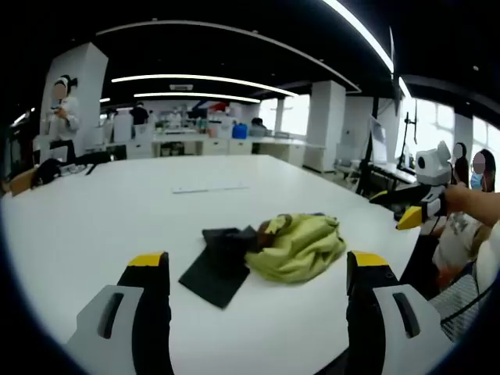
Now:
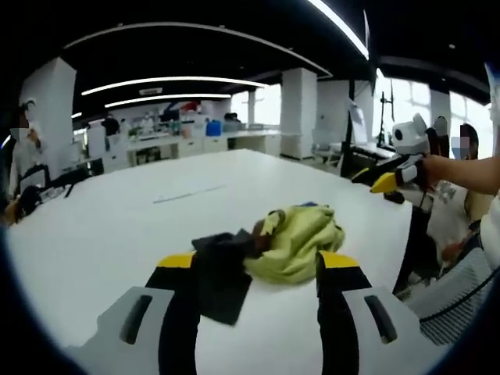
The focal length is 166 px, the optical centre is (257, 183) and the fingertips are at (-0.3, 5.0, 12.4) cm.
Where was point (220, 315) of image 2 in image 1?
[214, 298]
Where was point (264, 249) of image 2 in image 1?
[265, 246]
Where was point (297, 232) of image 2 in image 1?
[298, 236]
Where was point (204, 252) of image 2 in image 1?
[211, 242]
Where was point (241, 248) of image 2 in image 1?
[245, 242]
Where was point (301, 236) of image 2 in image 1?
[301, 240]
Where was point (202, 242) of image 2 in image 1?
[212, 233]
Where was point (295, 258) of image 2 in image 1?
[293, 259]
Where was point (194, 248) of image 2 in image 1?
[204, 237]
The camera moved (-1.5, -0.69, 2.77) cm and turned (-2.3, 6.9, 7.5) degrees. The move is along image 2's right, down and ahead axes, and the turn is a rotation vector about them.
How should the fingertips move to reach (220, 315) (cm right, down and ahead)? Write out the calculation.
Same point in image 1: (214, 298)
Lens distortion: too large to triangulate
Depth ≈ 16.3 cm
Right of the camera ≈ -4.8 cm
Down from the camera ≈ 17.3 cm
Offset = (right, down, depth) - fingertips = (-4.8, 17.3, 16.3) - (-0.3, 5.0, 12.4) = (-4.5, 12.3, 3.9) cm
Is that point where the fingertips would close? no
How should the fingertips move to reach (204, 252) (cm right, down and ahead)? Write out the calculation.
Same point in image 1: (211, 242)
Lens distortion: small
Without the rotation = (211, 242) rotated by (2.3, -6.9, -7.5) degrees = (198, 244)
Parallax in y = 244 - 252 = -8 px, too small to triangulate
Depth ≈ 25.5 cm
Right of the camera ≈ -9.0 cm
Down from the camera ≈ 11.8 cm
Offset = (right, down, depth) - fingertips = (-9.0, 11.8, 25.5) - (-0.3, 5.0, 12.4) = (-8.7, 6.8, 13.1) cm
Is that point where the fingertips would close? no
